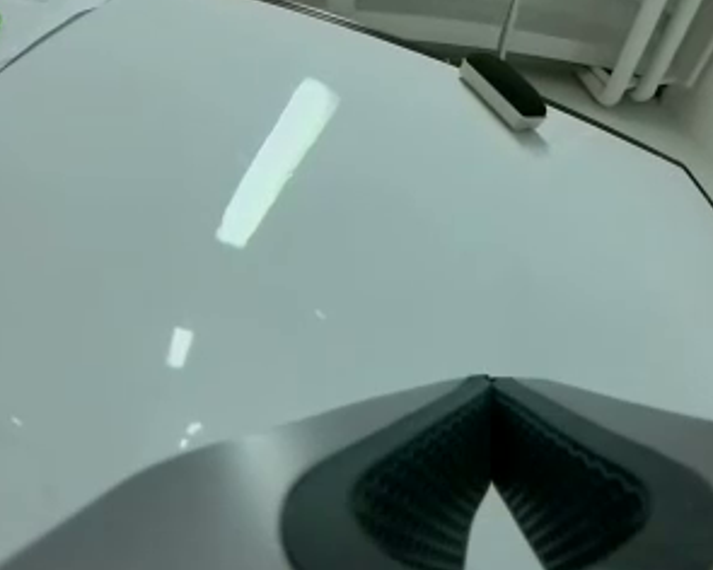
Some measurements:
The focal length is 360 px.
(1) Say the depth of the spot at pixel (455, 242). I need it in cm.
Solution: Approximately 22.6 cm.
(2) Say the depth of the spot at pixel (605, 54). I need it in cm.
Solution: Approximately 113.7 cm.
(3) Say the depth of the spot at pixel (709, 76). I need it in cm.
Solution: Approximately 93.0 cm.
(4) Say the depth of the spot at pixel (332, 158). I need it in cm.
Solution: Approximately 23.8 cm.
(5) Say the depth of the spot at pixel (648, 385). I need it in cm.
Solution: Approximately 19.7 cm.
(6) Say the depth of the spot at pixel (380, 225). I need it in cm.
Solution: Approximately 21.8 cm.
